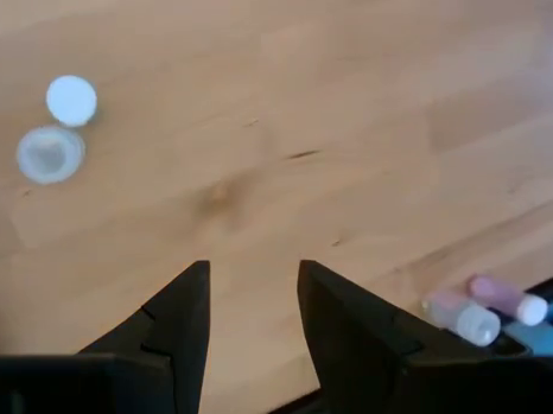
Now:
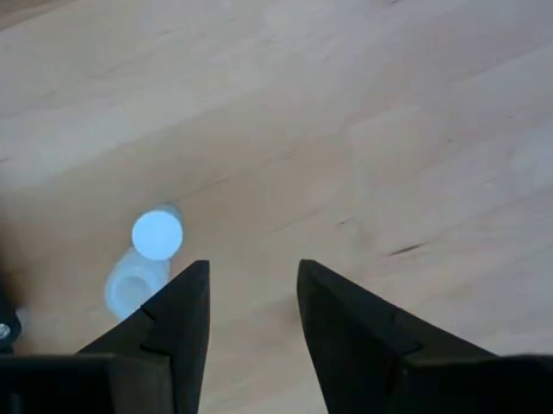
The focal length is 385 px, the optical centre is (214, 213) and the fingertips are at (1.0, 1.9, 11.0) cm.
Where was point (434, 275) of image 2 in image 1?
[325, 179]
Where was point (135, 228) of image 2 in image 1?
[50, 90]
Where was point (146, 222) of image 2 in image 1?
[61, 86]
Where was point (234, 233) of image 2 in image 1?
[149, 123]
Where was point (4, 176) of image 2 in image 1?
out of view
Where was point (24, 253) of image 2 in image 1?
out of view
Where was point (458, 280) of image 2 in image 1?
[344, 185]
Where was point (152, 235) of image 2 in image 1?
[66, 98]
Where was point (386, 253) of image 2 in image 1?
[286, 156]
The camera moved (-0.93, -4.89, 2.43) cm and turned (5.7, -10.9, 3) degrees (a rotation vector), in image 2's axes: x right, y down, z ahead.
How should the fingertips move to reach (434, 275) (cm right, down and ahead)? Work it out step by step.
In image 1: (325, 179)
Lens distortion: small
With the camera's turn undone = (325, 179) rotated by (-5.7, 10.9, -3) degrees = (408, 208)
Disparity in y = 208 - 275 = -67 px
Pixels from centre = 208 - 213 = -5 px
Depth = (focal length * move down - pixels from centre * move ahead) / disparity = (385 * (-4.89) - (-5) * 2.43) / (-67) = (-1882.65 - (-12.15)) / (-67) = -1870.5 / (-67) = 27.9 cm
Right of the camera: about 16.1 cm
Down from the camera: about 4.5 cm
From the fingertips = (right, down, depth) - fingertips = (16.1, 4.5, 27.9) - (1.0, 1.9, 11.0) = (15.1, 2.6, 16.9) cm
Between the fingers? no
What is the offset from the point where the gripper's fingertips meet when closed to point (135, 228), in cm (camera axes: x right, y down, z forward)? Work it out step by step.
In image 1: (50, 90)
Lens distortion: small
With the camera's turn undone = (50, 90) rotated by (-5.7, 10.9, -3) degrees = (129, 143)
Disparity in y = 143 - 228 = -85 px
Pixels from centre = 143 - 213 = -70 px
Depth = (focal length * move down - pixels from centre * move ahead) / disparity = (385 * (-4.89) - (-70) * 2.43) / (-85) = (-1882.65 - (-170.1)) / (-85) = -1712.55 / (-85) = 20.1 cm
Right of the camera = (x - centre x) * depth / focal length = (135 - 214) * 20.1 / 385 = -4.1 cm
Down from the camera = (y - centre y) * depth / focal length = (228 - 213) * 20.1 / 385 = 0.8 cm
From the fingertips = (right, down, depth) - fingertips = (-4.1, 0.8, 20.1) - (1.0, 1.9, 11.0) = (-5.1, -1.1, 9.1) cm
Between the fingers? no
